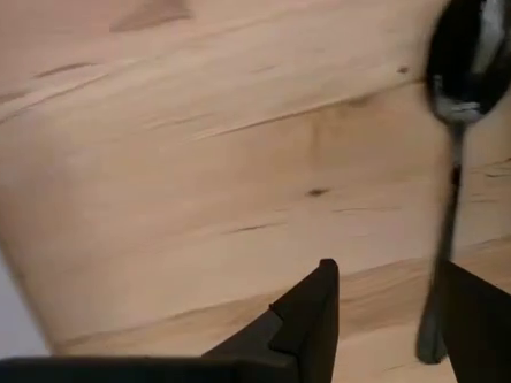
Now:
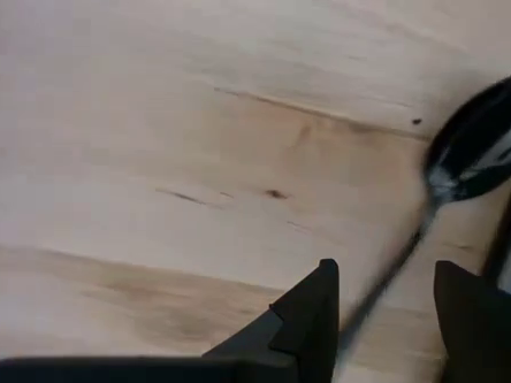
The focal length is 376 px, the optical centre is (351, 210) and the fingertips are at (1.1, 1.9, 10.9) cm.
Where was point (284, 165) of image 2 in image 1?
[312, 165]
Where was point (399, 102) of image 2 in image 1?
[380, 62]
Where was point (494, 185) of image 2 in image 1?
[504, 84]
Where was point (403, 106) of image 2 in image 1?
[385, 63]
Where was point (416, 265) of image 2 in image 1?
[468, 198]
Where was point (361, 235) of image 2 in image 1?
[408, 191]
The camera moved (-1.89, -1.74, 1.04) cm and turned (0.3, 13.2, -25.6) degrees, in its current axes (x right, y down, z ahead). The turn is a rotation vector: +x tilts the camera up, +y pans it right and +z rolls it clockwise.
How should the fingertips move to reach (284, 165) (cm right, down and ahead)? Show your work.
Same point in image 1: (312, 165)
Lens distortion: small
With the camera's turn undone = (312, 165) rotated by (-0.3, -13.2, 25.6) degrees = (248, 132)
Disparity in x = 248 − 284 = -36 px
Pixels from centre = 248 − 351 = -103 px
Depth = (focal length × move right − pixels from centre × move ahead) ÷ disparity = (376 × (-1.89) − (-103) × 1.04) ÷ (-36) = (-710.64 − (-107.12)) ÷ (-36) = -603.52 ÷ (-36) = 16.8 cm
Right of the camera = (x − centre x) × depth ÷ focal length = (284 − 351) × 16.8 ÷ 376 = -3.0 cm
Down from the camera = (y − centre y) × depth ÷ focal length = (165 − 210) × 16.8 ÷ 376 = -2.0 cm
From the fingertips = (right, down, depth) − fingertips = (-3.0, -2.0, 16.8) − (1.1, 1.9, 10.9) = (-4.1, -3.9, 5.9) cm
Would closing now pinch that exact spot? no
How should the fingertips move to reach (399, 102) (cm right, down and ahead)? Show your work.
Same point in image 1: (380, 62)
Lens distortion: small
With the camera's turn undone = (380, 62) rotated by (-0.3, -13.2, 25.6) degrees = (356, 74)
Disparity in x = 356 − 399 = -43 px
Pixels from centre = 356 − 351 = 5 px
Depth = (focal length × move right − pixels from centre × move ahead) ÷ disparity = (376 × (-1.89) − 5 × 1.04) ÷ (-43) = (-710.64 − 5.2) ÷ (-43) = -715.84 ÷ (-43) = 16.6 cm
Right of the camera = (x − centre x) × depth ÷ focal length = (399 − 351) × 16.6 ÷ 376 = 2.1 cm
Down from the camera = (y − centre y) × depth ÷ focal length = (102 − 210) × 16.6 ÷ 376 = -4.8 cm
From the fingertips = (right, down, depth) − fingertips = (2.1, -4.8, 16.6) − (1.1, 1.9, 10.9) = (1.0, -6.7, 5.7) cm
Would closing now pinch that exact spot? no
